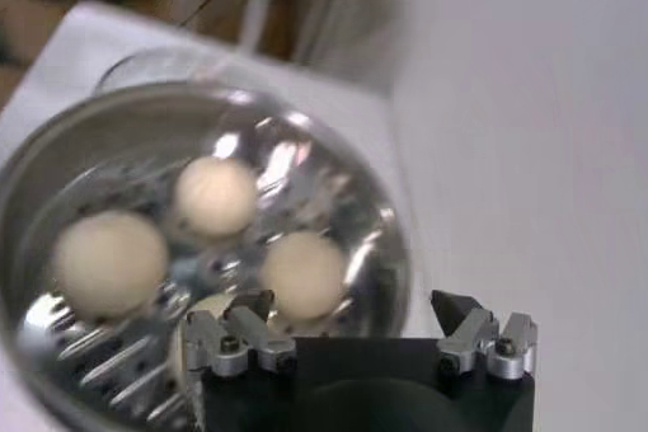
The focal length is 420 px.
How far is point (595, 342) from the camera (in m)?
0.363
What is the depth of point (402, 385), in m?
0.134
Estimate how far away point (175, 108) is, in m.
0.381
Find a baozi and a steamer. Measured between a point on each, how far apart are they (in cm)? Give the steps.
Baozi: pixel (111, 259), depth ≈ 28.0 cm
Steamer: pixel (23, 181), depth ≈ 27.9 cm
Difference in the image plane ≈ 8.0 cm
Depth difference = 28.0 − 27.9 = 0.1 cm
Straight-line distance = √(difference in the image plane² + depth difference²) = √(8.0² + 0.1²) = 8.0 cm
